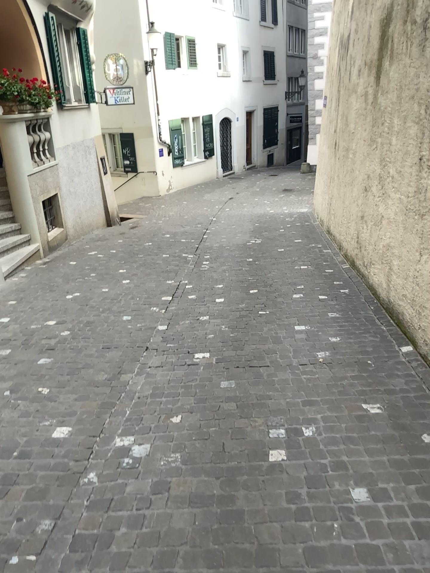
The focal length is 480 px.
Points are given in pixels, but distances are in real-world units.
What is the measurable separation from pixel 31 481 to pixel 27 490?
0.23 ft

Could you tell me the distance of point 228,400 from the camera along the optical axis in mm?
3102

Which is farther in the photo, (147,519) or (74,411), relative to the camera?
(74,411)

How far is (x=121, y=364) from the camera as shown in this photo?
381 centimetres

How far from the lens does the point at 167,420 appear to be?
291 centimetres

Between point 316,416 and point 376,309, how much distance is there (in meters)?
2.22

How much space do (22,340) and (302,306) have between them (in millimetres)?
2731

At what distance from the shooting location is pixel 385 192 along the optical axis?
449 cm

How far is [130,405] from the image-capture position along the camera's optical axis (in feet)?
10.3

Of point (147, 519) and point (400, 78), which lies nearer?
point (147, 519)

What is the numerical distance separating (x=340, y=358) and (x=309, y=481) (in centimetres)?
152

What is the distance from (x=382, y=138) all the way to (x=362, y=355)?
2111 mm

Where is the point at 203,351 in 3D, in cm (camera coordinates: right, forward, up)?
(-8, 396, -59)

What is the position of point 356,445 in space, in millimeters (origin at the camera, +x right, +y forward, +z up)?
(742, 2500, -864)

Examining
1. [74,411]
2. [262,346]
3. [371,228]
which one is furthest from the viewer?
[371,228]

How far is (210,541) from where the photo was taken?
195 cm

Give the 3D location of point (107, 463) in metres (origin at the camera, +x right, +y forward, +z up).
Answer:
(-0.56, 2.53, -0.97)

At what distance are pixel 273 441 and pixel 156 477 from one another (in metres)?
0.65

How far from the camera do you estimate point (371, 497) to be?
2.12m

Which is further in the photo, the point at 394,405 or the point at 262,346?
the point at 262,346

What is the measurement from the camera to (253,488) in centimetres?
224

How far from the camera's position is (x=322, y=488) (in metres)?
2.20

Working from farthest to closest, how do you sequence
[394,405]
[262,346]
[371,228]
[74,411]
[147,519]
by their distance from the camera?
1. [371,228]
2. [262,346]
3. [74,411]
4. [394,405]
5. [147,519]
